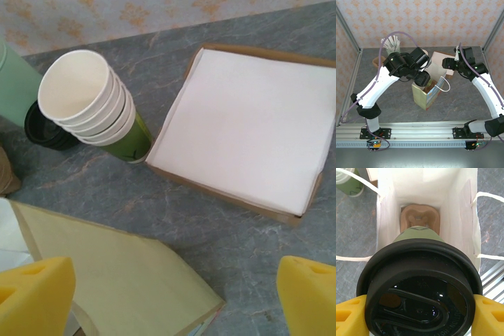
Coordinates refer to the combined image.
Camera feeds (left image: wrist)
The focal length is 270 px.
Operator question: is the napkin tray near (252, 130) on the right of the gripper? yes
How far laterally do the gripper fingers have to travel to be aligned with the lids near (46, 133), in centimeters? 22 centimeters to the left
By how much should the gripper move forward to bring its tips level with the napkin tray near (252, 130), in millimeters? about 270 millimeters
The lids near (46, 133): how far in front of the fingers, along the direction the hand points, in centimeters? about 38 centimeters
